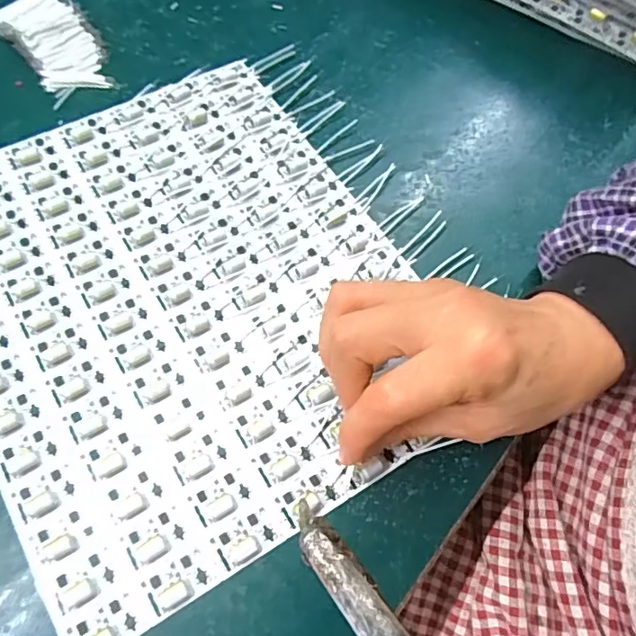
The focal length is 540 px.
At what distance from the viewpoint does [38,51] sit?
37.3 cm

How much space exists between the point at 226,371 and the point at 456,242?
6.19 inches

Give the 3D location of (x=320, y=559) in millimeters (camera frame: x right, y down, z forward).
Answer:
(1, 84, 185)

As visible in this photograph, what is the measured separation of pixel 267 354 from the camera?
0.29m

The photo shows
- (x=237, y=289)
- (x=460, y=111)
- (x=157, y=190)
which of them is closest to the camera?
(x=237, y=289)

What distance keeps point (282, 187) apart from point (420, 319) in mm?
162

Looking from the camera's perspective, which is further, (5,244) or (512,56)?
(512,56)

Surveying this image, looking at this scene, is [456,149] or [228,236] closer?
[228,236]

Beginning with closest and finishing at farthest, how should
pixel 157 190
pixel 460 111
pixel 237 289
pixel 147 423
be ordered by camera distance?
pixel 147 423 < pixel 237 289 < pixel 157 190 < pixel 460 111

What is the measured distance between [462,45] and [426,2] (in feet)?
0.18

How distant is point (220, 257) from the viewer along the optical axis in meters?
0.32

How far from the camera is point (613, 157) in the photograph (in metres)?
0.37

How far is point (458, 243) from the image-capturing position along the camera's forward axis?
0.33 metres

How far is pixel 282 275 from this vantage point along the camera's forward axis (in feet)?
1.03

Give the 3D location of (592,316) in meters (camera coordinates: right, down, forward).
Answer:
(0.122, 0.000, 0.246)

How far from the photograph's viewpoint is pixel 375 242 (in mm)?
328

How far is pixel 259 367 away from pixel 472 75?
0.879 ft

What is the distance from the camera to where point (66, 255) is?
12.20 inches

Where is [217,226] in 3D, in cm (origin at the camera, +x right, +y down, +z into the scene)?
(-6.0, -5.4, 32.6)

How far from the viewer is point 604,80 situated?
0.40m

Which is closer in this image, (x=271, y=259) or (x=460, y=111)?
(x=271, y=259)

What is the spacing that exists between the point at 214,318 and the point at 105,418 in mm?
76

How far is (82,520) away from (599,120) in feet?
1.32
